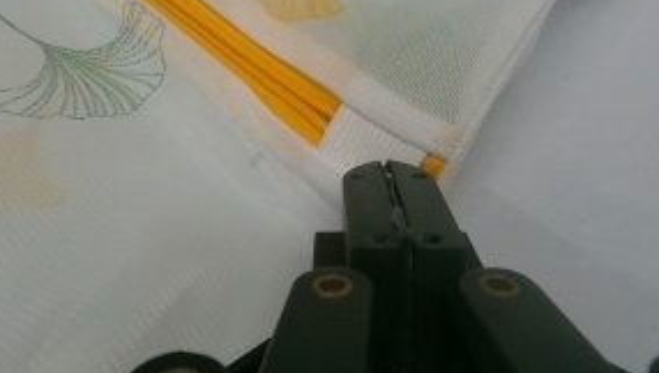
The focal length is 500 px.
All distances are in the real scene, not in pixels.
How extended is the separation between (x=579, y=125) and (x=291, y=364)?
0.087 meters

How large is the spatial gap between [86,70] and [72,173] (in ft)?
0.139

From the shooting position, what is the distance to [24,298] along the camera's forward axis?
0.102 m

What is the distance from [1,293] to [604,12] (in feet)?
0.486

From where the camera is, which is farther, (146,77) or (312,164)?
(146,77)

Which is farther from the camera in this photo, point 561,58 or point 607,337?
point 561,58

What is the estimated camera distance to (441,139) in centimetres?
10.7

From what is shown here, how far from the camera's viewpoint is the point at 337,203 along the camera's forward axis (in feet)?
0.316

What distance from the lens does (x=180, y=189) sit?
105mm

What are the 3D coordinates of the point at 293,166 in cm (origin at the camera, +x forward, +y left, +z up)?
(10.1, 0.7, 0.4)

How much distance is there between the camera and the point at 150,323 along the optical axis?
0.095m

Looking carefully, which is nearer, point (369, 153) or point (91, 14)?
point (369, 153)

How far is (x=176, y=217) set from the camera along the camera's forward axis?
103mm

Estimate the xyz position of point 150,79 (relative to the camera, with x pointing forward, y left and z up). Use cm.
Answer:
(12.3, 4.4, 2.6)

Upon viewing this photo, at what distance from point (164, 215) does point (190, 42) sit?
55 millimetres

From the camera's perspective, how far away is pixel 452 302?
2.63 inches

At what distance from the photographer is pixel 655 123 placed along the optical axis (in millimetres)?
106

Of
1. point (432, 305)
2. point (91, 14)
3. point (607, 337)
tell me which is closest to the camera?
point (432, 305)

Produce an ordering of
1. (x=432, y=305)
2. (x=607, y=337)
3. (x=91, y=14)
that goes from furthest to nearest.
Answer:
(x=91, y=14), (x=607, y=337), (x=432, y=305)

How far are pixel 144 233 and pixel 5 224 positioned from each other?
3.3 centimetres

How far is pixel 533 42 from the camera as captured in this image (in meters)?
0.116

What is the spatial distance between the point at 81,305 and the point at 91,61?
0.075m

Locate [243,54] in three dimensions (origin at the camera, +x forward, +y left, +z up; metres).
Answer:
(0.129, 0.022, 0.034)
